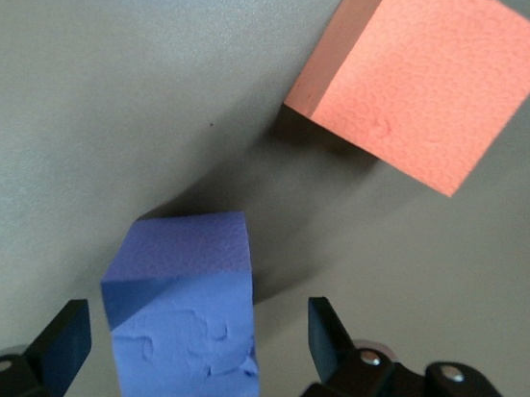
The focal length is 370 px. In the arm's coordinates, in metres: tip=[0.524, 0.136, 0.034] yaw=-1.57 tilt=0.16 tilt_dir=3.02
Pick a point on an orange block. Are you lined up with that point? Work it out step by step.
Orange block: pixel (416, 74)
Spot straight below the gripper: (199, 303)
Offset right in the image ≈ 0.073 m
Offset up in the image ≈ 0.098 m
Image right, in the arm's axes = (cos(yaw), sin(yaw)) = (cos(-1.57), sin(-1.57)) = (0.001, -1.000)
Image up, in the arm's axes = (-sin(yaw), cos(yaw)) = (1.000, 0.001)
Move = offset right × image right + offset up × image up = 0.073 × (0.001, -1.000) + 0.098 × (1.000, 0.001) = (0.098, -0.073) m
New position = tip + move = (0.524, 0.136) + (0.098, -0.073) = (0.622, 0.063) m
Distance to move = √(0.098² + (-0.073)²) = 0.122 m
Lined up (within 0.02 m)? 0.122 ≥ 0.02, so no
